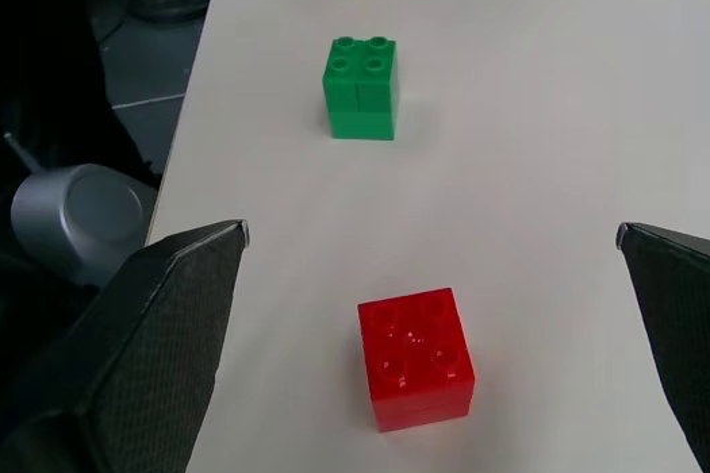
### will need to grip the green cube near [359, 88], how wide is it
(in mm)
31 mm

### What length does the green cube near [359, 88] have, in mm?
46 mm

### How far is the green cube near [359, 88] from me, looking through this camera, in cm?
23 cm

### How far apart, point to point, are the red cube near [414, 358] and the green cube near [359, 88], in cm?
12 cm

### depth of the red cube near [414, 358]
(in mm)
156 mm

